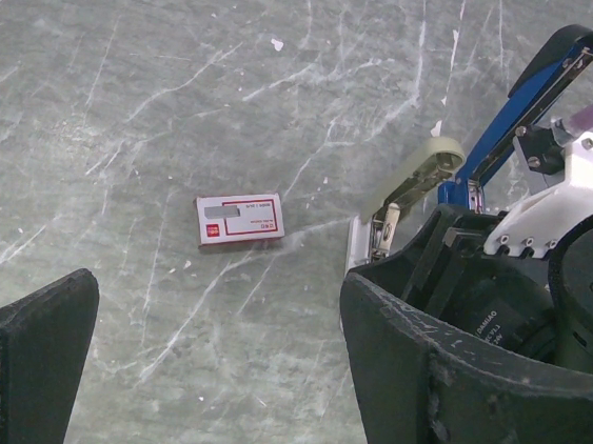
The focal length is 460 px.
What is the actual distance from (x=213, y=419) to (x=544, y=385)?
312mm

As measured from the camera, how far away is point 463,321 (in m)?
0.253

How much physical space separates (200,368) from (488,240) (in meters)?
0.218

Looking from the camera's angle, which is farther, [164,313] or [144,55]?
[144,55]

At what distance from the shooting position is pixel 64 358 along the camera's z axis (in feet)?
0.372

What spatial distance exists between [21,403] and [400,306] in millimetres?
89

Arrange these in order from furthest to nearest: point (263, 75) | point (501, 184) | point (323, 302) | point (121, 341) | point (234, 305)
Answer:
point (501, 184), point (263, 75), point (323, 302), point (234, 305), point (121, 341)

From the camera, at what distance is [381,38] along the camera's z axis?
0.472 meters

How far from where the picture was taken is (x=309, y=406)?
363 millimetres

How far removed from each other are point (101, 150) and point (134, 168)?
2.9 cm

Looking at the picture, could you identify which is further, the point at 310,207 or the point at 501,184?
the point at 501,184

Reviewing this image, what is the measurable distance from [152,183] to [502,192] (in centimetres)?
34.6

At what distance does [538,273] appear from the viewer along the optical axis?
0.263 meters

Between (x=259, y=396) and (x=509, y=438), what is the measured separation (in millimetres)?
313

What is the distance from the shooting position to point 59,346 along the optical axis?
11.0cm

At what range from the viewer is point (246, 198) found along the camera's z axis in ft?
1.196

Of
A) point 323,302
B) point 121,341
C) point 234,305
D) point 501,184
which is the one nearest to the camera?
point 121,341

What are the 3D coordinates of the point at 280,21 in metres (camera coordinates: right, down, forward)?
(-0.016, -0.190, 0.433)

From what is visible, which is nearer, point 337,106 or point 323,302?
point 323,302

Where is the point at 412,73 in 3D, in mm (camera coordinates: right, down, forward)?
(114, -150, 477)

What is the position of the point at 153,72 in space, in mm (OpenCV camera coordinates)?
(-122, -128, 374)

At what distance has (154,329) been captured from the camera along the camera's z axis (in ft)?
1.086

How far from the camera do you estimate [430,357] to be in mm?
86
